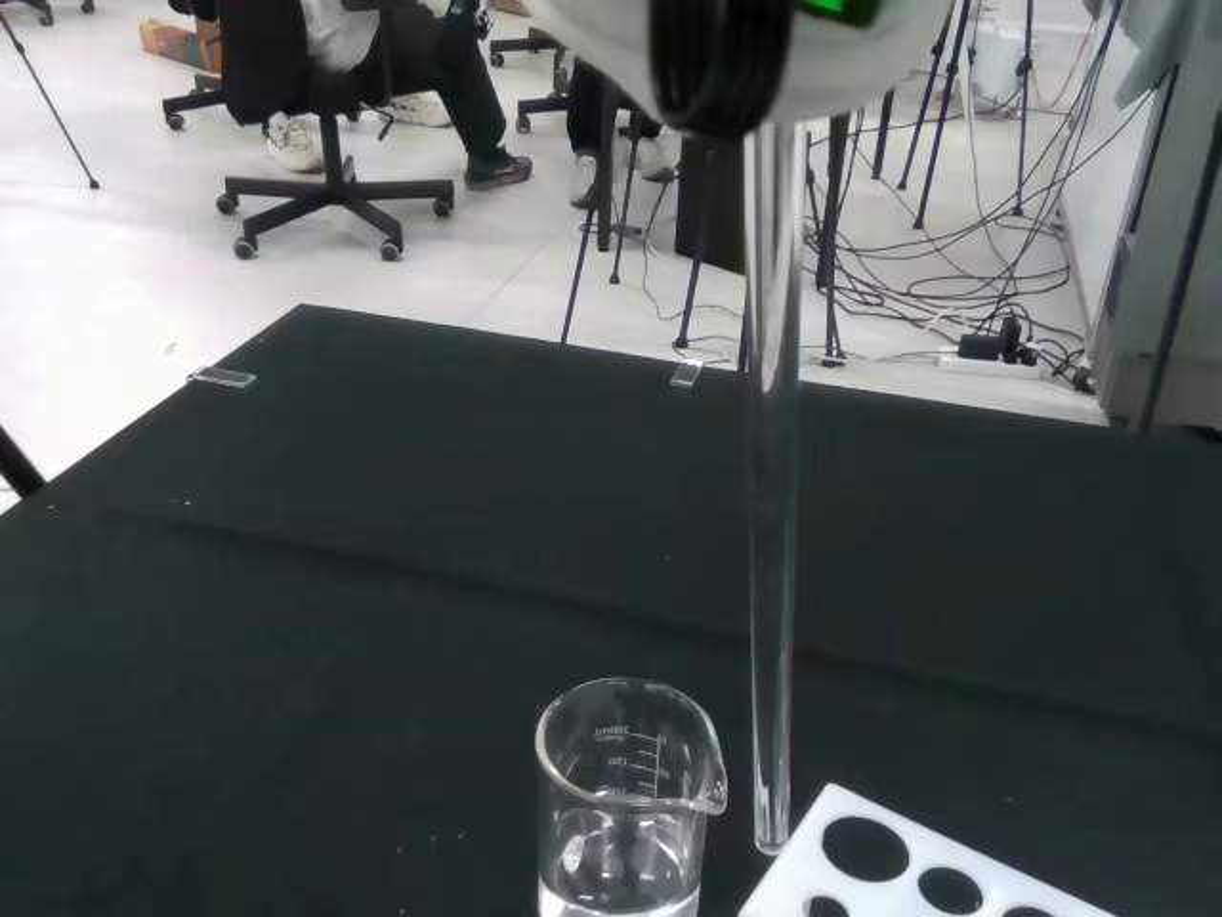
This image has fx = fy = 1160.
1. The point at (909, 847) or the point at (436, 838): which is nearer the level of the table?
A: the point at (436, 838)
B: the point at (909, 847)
A
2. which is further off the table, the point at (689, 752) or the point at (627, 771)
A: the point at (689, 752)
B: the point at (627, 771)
A
